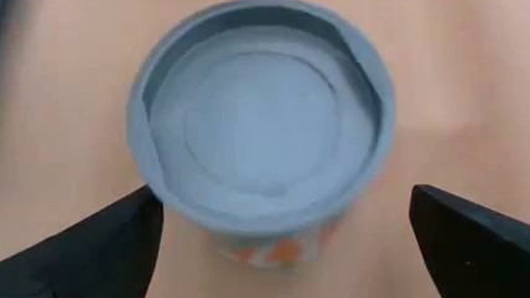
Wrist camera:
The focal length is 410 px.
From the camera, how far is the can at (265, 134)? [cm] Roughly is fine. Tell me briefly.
Roughly 9 centimeters.
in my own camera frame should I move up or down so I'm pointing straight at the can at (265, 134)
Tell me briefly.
Up in the wrist-cam view.
